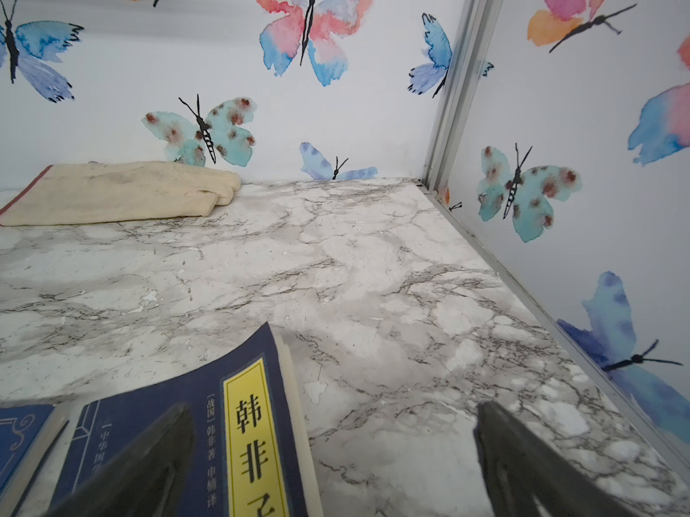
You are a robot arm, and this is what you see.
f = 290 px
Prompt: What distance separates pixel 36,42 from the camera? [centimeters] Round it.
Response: ~31cm.

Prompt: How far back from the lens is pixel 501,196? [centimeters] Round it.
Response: ~41cm.

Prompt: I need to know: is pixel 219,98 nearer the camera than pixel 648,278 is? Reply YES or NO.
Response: NO.

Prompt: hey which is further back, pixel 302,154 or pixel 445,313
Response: Pixel 302,154.

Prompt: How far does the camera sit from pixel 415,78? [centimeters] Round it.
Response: ~44cm.

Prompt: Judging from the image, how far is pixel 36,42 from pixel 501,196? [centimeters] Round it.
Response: ~60cm.

